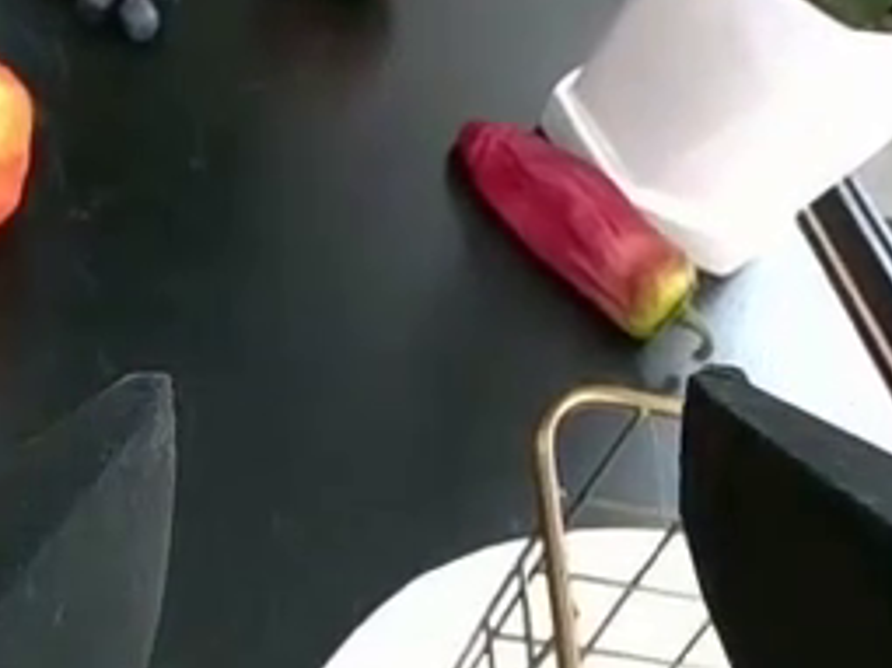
real length of the long red-green fruit at pixel (564, 208) (mm) ... 120
the long red-green fruit at pixel (564, 208) measured width (mm) ... 44
the long red-green fruit at pixel (564, 208) camera distance (mm) ... 465
